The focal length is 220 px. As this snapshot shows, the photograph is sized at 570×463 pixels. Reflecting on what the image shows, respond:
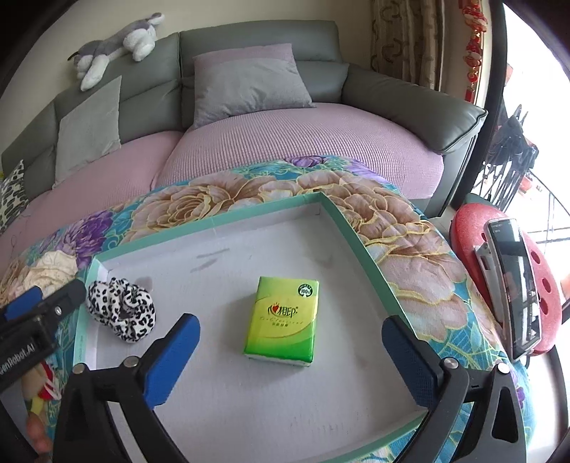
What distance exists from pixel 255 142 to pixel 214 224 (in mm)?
301

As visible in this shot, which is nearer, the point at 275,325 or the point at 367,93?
the point at 275,325

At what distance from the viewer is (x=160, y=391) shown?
0.06 meters

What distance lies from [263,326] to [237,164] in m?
0.35

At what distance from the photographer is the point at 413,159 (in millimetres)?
485

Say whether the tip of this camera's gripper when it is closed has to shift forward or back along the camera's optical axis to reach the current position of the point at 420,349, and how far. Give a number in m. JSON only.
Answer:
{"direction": "back", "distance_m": 0.058}

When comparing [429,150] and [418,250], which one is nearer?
[418,250]

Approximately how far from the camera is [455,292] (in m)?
0.16

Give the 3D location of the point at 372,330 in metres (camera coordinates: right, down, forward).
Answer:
(0.067, 0.063, 0.159)

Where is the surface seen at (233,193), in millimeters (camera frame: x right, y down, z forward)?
(-79, -84, 302)

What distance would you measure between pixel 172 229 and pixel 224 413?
0.18m

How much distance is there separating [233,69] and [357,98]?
1.706 ft

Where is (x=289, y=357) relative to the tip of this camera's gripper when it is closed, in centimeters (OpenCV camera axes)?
(-0.1, 3.3, 0.4)

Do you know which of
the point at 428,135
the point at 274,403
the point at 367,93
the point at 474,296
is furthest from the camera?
the point at 367,93

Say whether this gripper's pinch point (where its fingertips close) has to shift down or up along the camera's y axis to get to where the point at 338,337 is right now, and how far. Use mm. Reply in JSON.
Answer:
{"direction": "down", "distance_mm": 31}

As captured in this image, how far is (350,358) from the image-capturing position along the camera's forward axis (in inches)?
5.81

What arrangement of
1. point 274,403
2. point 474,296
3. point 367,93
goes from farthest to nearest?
point 367,93 → point 474,296 → point 274,403

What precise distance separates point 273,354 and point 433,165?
661mm

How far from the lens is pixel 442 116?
0.46m

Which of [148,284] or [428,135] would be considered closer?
[148,284]

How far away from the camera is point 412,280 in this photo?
17.6cm

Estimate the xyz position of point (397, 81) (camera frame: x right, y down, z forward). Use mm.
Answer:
(449, -707, 620)

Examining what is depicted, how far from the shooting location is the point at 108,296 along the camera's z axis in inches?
5.71

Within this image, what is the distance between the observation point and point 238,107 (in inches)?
22.89

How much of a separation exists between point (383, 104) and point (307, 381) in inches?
34.72

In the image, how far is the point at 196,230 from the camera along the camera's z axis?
0.719 ft

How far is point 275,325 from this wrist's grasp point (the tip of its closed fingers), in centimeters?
2.4
